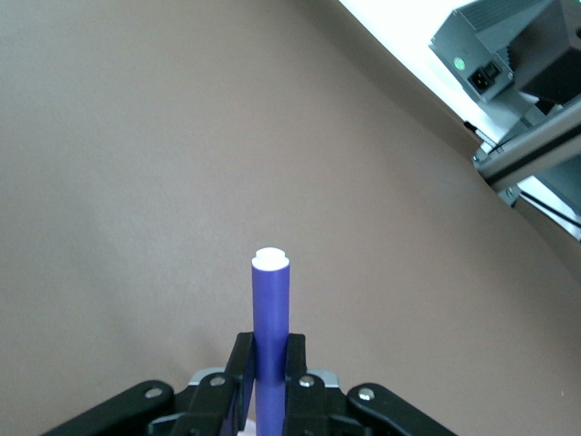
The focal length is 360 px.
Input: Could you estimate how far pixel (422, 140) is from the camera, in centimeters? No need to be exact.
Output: 41
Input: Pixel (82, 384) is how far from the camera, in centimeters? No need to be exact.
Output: 26
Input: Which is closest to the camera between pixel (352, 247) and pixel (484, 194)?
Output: pixel (352, 247)
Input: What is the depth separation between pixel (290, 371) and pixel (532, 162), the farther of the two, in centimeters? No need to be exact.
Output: 23
